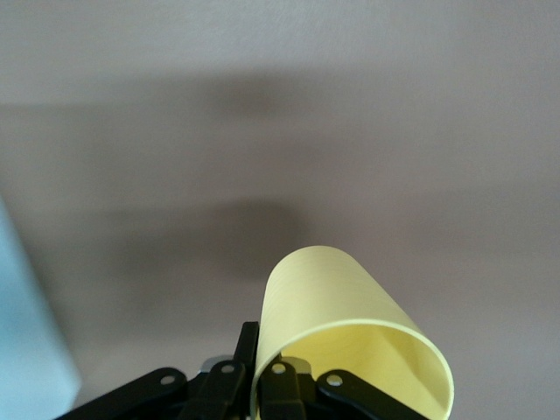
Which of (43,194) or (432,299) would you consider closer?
(43,194)

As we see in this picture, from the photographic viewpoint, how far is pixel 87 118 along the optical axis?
0.786ft

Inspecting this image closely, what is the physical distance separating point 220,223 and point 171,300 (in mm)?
99

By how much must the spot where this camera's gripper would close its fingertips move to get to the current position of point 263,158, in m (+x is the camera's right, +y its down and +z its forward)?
(-0.004, -0.104, 0.096)

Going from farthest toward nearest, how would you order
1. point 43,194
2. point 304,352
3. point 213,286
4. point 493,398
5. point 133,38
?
point 493,398 → point 213,286 → point 43,194 → point 133,38 → point 304,352

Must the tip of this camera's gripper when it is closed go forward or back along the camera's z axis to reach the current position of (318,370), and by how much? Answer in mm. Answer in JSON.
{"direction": "forward", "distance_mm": 22}

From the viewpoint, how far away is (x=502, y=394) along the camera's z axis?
42.0 cm

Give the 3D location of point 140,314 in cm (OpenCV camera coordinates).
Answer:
(-13.9, 9.8, 32.9)

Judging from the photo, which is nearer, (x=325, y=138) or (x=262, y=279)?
(x=325, y=138)

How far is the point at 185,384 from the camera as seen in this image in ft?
0.367

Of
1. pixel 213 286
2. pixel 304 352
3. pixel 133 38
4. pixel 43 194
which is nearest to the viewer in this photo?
pixel 304 352

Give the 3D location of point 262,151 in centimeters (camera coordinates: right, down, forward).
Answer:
(-1.5, -4.7, 25.8)

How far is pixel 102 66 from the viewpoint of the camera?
0.224 metres

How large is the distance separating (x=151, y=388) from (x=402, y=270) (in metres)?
0.266

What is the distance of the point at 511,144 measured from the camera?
267 mm

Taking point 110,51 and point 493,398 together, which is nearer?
point 110,51

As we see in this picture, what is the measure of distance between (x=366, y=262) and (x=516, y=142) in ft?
0.510

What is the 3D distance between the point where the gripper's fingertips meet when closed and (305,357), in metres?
0.042

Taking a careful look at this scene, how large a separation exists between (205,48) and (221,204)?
0.115 metres

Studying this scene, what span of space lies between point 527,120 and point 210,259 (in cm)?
28.0

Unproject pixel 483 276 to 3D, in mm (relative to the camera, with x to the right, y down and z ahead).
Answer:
(196, 61, 329)

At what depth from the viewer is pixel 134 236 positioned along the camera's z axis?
0.287 m

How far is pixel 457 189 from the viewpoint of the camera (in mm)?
283

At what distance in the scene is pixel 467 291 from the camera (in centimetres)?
33.8

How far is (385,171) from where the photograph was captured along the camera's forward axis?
271 mm

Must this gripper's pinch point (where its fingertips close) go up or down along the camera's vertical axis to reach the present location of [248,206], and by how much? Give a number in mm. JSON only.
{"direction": "up", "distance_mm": 69}

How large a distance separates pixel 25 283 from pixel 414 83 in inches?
14.44
